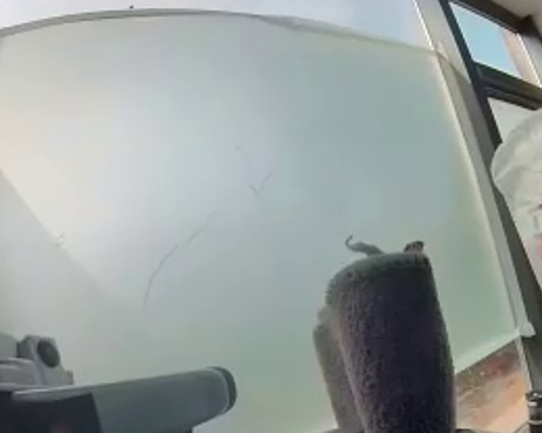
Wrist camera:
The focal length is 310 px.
- distance camera to point 357,294: 8.2 centimetres
- point 167,92 depth (from camera): 88.8 centimetres
- farther from lens, point 151,288 or point 355,21: point 355,21
- point 351,153 distance from viewpoint: 93.6 centimetres
- point 436,34 observed depth: 119.6 centimetres
- sensor-to-point 240,82 distance: 94.0 centimetres
- d(point 167,92, point 240,82): 19.7 centimetres
- point-to-point distance point 357,294–point 355,21: 135.6 centimetres
